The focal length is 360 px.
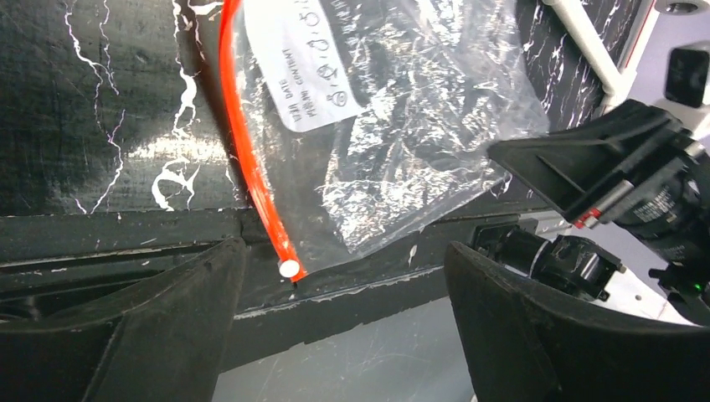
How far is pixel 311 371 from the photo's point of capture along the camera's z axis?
39.4 centimetres

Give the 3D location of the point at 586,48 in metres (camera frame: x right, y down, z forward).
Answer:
(0.333, -0.219, 0.500)

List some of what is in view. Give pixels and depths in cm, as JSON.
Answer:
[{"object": "white label", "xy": [306, 63], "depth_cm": 23.6}]

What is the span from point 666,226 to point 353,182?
252 mm

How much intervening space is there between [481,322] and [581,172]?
0.236 m

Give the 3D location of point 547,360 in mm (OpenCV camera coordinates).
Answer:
(41, 32, 73)

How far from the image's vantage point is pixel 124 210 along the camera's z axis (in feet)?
0.734

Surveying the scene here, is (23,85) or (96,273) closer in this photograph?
(23,85)

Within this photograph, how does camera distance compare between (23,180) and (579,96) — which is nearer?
(23,180)

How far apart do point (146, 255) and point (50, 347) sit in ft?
0.710

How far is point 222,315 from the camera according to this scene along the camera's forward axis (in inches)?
4.89

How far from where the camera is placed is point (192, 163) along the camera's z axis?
24.0cm

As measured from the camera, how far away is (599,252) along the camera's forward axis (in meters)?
0.472

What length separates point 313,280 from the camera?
351 millimetres

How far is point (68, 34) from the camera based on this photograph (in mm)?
180

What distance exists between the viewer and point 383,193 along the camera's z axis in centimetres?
29.8

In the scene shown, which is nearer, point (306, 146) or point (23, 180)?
point (23, 180)

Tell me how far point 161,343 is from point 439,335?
540mm
